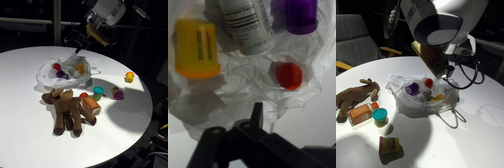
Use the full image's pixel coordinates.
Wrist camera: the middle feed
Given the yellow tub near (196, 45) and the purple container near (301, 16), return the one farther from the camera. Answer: The purple container
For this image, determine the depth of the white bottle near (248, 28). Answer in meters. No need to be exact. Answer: Around 0.18 meters
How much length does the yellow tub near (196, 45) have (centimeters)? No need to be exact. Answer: Around 6 centimeters
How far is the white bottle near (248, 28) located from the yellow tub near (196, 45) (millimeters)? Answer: Around 57 millimeters
